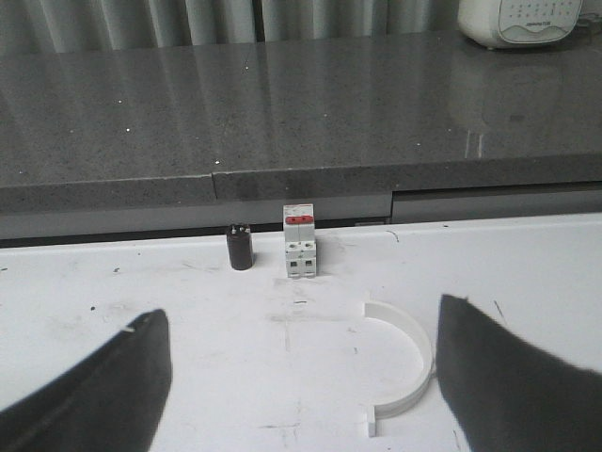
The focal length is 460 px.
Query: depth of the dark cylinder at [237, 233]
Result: roughly 53.6 centimetres
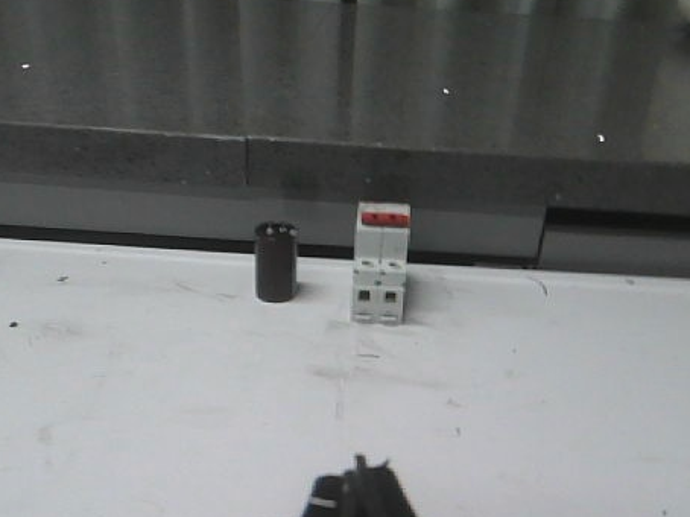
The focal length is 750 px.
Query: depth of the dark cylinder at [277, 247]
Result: roughly 50.6 centimetres
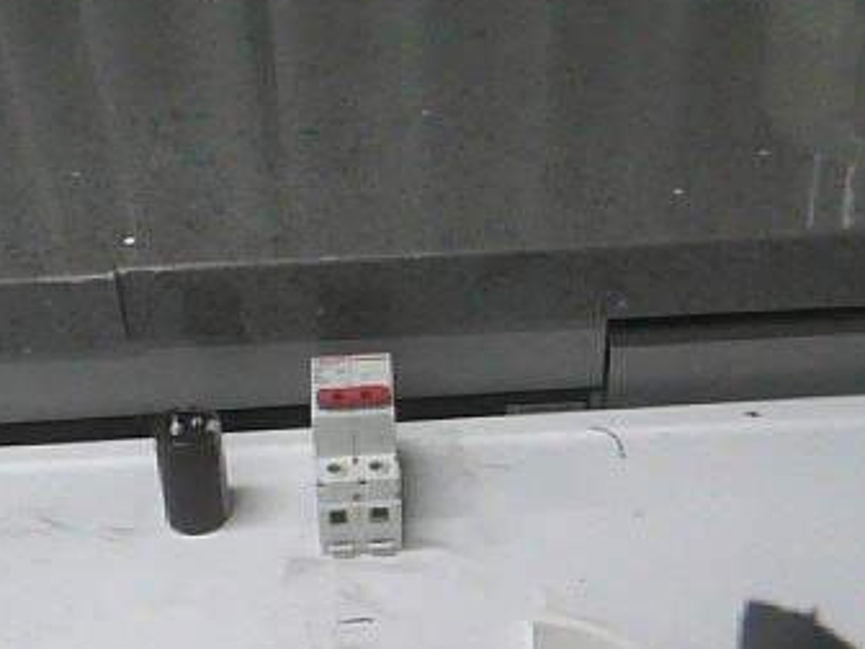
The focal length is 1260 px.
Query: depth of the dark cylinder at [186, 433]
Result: roughly 53.9 centimetres
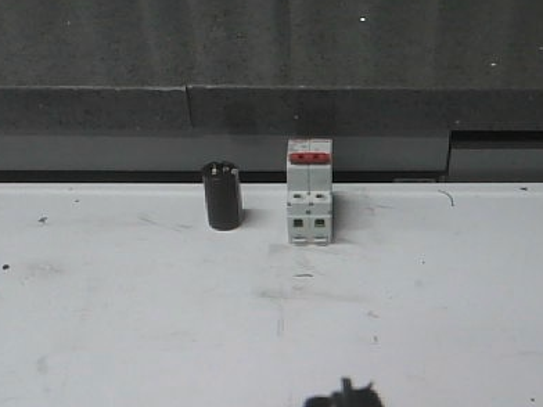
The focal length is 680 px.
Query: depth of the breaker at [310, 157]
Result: roughly 52.5 centimetres
